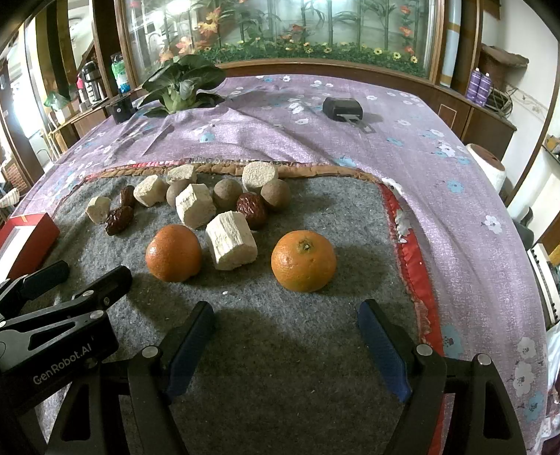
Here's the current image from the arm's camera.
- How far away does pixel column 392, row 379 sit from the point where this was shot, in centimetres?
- 6.2 cm
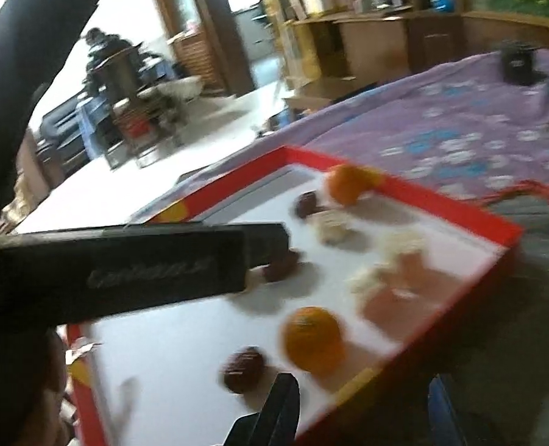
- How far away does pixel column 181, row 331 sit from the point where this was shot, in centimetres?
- 23.6 cm
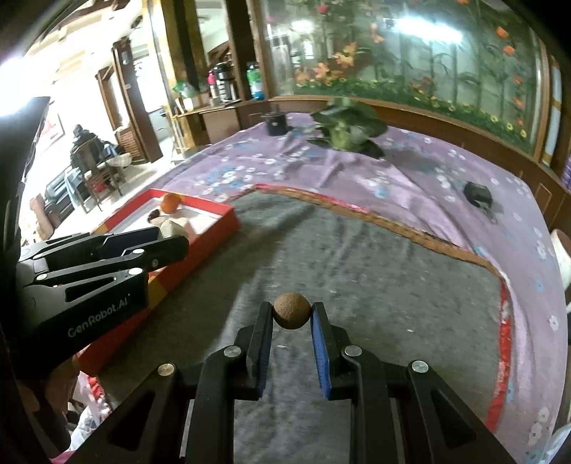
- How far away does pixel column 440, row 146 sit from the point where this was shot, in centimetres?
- 42.3 cm
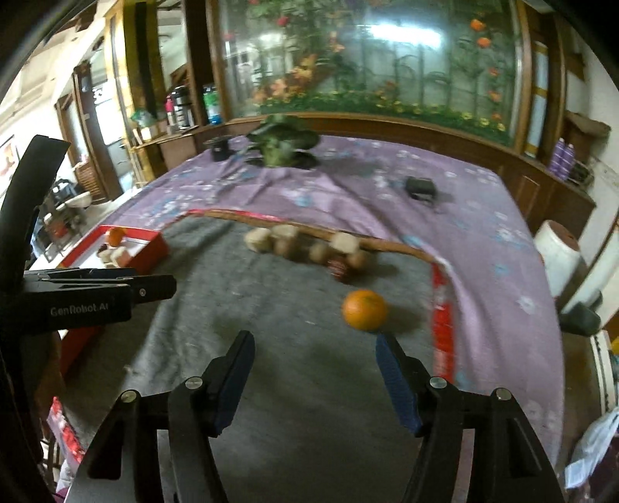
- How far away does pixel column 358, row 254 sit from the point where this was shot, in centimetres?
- 22.8 cm
